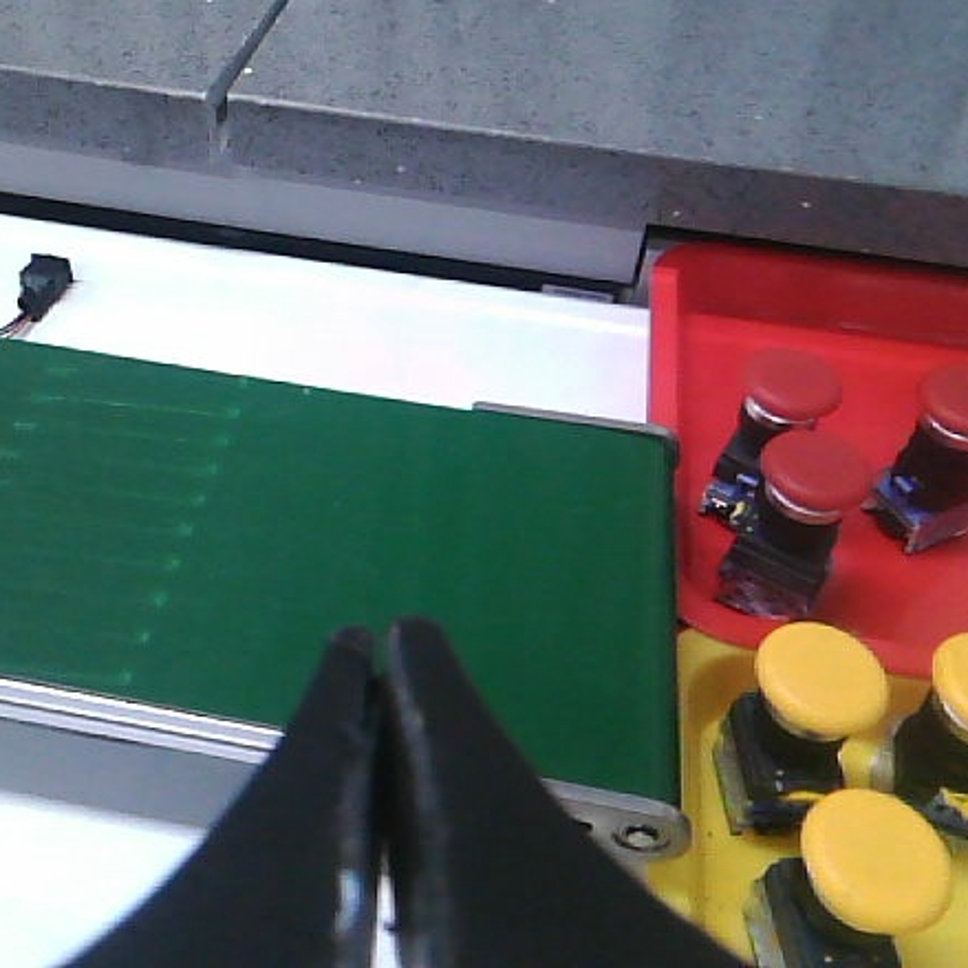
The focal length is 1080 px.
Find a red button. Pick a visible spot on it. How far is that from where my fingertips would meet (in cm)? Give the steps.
Where the fingertips would meet: at (404, 711), depth ≈ 11.7 cm
Red button: at (792, 384), depth ≈ 42.1 cm
Forward = object depth − fingertip depth = 42.1 − 11.7 = 30.4 cm
Right of the fingertips ≈ 15.8 cm
Down from the fingertips ≈ -4.3 cm
Distance = √(forward² + right² + down²) = √(30.4² + 15.8² + (-4.3)²) = 34.5 cm
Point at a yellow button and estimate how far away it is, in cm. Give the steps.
Position in the image: (876, 858)
Opposite edges: (805, 862), (949, 862)
Apparent size = 949 − 805 = 144 px
Real size ≈ 3.7 cm
Distance from the camera = focal length × real size ÷ apparent size = 1080 × 3.7 ÷ 144 = 27.8 cm
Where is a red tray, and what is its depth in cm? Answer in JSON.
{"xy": [885, 323], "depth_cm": 55.9}
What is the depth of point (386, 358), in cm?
54.7
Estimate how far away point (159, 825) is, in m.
0.370
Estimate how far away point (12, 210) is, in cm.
63.3
